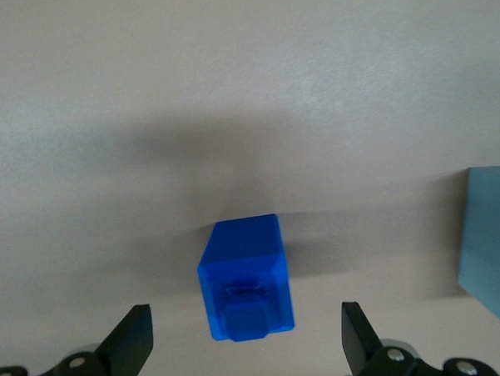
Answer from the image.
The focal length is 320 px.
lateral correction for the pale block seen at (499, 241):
right
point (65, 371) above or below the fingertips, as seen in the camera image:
below
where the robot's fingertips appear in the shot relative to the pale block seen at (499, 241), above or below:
below
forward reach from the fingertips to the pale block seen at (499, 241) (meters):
0.042
